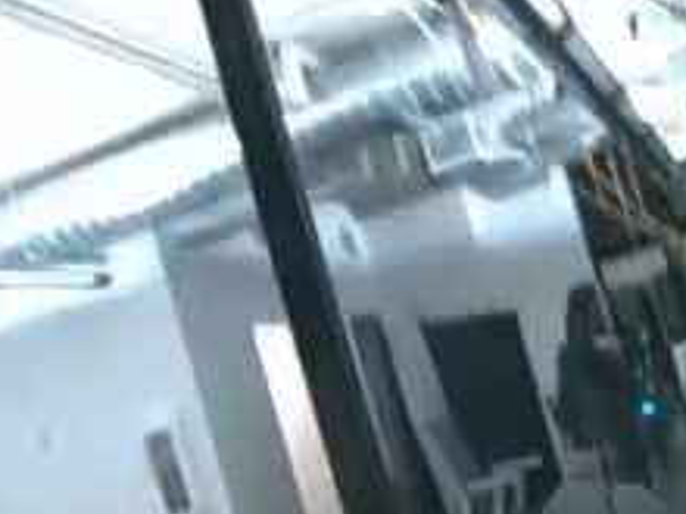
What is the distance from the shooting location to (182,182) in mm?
5631

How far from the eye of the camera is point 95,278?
18.280ft

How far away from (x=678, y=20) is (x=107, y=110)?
295.0 cm

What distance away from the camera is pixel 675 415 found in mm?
4691

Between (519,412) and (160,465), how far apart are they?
6.206ft

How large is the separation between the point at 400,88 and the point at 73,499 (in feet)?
8.878

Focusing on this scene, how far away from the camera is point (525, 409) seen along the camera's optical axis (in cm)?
500.5

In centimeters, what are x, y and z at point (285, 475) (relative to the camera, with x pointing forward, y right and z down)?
(544.6, -29.3, 117.3)

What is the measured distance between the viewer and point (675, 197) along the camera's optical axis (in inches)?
203.20

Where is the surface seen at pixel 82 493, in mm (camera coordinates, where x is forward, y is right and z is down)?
(5354, -1307, 1225)

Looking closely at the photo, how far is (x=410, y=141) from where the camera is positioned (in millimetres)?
5402

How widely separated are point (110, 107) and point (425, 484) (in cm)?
245.6

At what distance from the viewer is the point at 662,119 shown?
17.304 ft

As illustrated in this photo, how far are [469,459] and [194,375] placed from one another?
5.064 feet

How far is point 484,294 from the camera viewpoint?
5268 millimetres

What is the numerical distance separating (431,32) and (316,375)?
4.653 meters

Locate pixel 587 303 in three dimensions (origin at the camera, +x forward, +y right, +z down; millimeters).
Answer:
(5020, 1248, 236)

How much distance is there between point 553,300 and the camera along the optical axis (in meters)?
5.211
